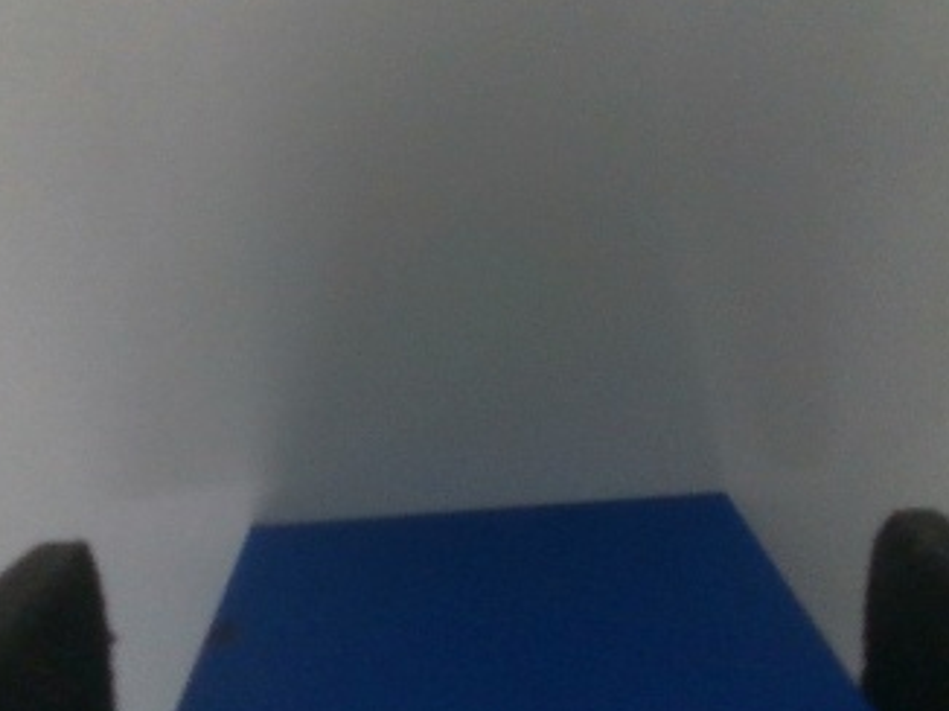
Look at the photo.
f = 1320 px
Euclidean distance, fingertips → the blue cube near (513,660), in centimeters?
0.5 cm.
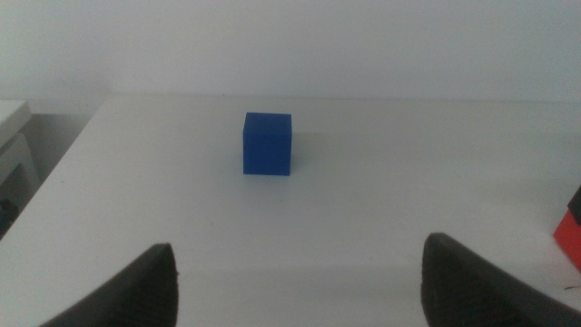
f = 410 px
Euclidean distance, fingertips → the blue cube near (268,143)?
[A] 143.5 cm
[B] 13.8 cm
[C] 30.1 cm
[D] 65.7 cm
[C]
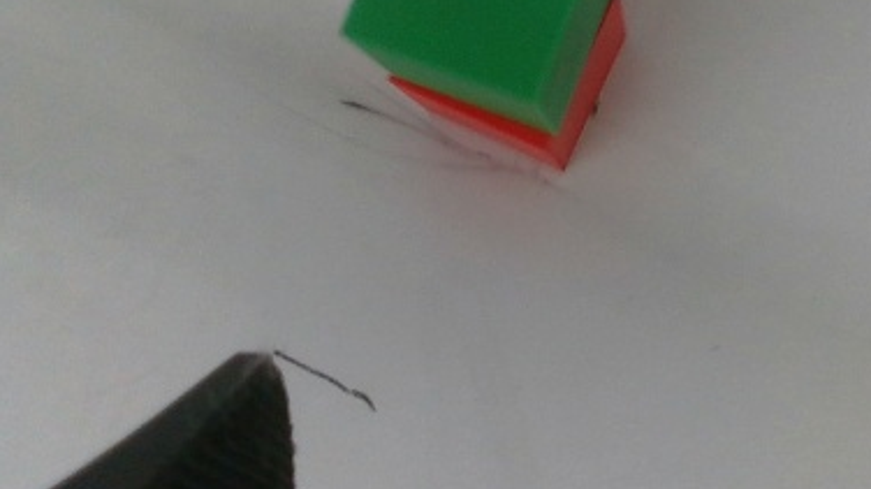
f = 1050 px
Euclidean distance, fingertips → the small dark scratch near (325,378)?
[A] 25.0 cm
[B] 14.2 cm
[A]
